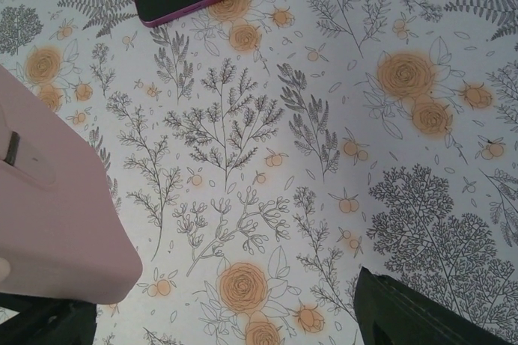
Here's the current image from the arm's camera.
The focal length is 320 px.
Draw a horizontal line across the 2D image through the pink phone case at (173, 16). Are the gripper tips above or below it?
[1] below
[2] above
1
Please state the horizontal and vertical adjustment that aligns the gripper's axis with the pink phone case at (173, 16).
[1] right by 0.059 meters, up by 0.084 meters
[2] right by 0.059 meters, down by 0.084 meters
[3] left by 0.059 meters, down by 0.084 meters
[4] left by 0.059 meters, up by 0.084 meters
4
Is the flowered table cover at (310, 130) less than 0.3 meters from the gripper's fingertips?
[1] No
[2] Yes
2
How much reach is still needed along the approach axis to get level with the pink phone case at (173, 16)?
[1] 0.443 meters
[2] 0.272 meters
2
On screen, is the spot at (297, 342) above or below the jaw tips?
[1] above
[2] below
2
